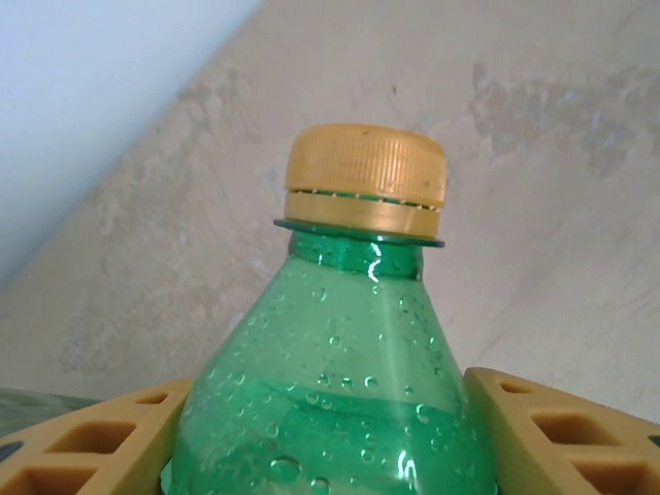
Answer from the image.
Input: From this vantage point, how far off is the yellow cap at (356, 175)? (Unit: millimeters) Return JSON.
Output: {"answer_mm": 76}
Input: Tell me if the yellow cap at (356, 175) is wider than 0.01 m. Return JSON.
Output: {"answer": true}
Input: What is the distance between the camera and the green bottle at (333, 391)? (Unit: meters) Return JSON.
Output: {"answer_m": 0.066}
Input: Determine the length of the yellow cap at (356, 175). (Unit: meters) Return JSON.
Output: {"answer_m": 0.033}
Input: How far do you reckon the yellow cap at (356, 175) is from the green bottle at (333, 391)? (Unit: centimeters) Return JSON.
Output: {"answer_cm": 3.9}
